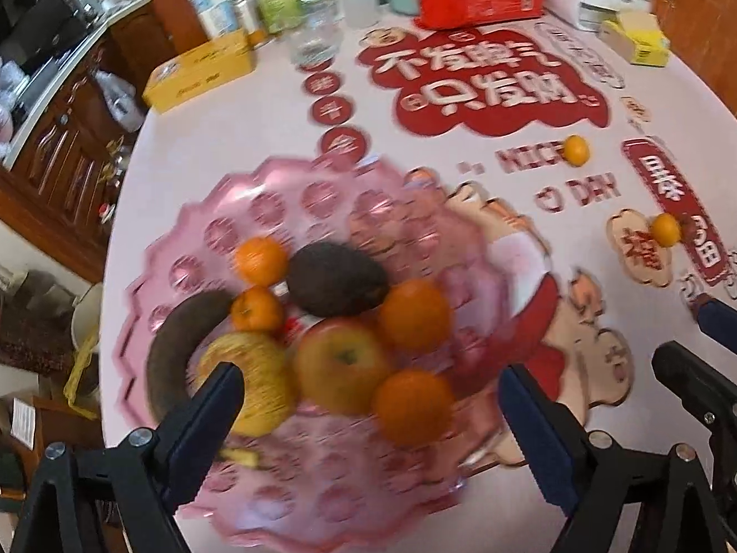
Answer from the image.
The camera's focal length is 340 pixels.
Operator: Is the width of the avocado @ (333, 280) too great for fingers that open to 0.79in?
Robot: yes
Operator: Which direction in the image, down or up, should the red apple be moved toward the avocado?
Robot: up
